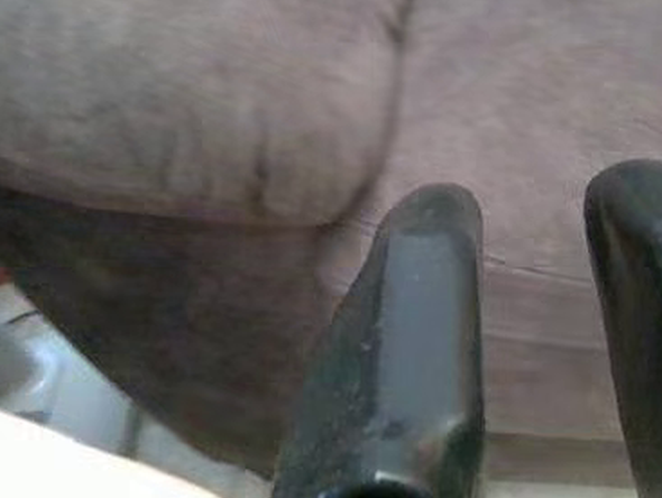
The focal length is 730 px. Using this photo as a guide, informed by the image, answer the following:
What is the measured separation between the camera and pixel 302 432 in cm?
6.6

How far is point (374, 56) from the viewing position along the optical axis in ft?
1.251

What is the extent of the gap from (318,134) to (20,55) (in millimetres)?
124

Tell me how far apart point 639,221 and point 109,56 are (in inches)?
10.83

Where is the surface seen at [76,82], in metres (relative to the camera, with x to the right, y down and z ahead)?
(-0.102, -0.068, 0.309)

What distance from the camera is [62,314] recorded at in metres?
0.508

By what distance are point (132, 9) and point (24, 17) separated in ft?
0.137

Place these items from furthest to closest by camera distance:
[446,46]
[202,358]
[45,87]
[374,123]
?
[202,358] → [446,46] → [374,123] → [45,87]

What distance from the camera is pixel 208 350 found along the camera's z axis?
49.8 cm

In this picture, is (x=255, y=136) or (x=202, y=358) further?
(x=202, y=358)

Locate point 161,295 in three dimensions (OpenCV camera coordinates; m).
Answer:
(-0.099, 0.027, 0.451)

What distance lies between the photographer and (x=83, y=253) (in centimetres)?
43.0

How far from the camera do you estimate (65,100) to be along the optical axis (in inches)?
12.25

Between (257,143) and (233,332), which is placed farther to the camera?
(233,332)

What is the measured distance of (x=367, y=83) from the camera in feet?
1.205

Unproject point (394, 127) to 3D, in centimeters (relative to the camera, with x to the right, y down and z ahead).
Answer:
(3.5, -6.7, 40.0)

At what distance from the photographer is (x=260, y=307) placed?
43.9cm

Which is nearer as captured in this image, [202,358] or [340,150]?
[340,150]

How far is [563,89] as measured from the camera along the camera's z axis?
15.34 inches

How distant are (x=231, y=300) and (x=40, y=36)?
0.606 ft

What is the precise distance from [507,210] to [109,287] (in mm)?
243

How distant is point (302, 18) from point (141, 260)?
166mm

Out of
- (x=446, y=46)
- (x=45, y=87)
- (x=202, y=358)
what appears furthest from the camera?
(x=202, y=358)
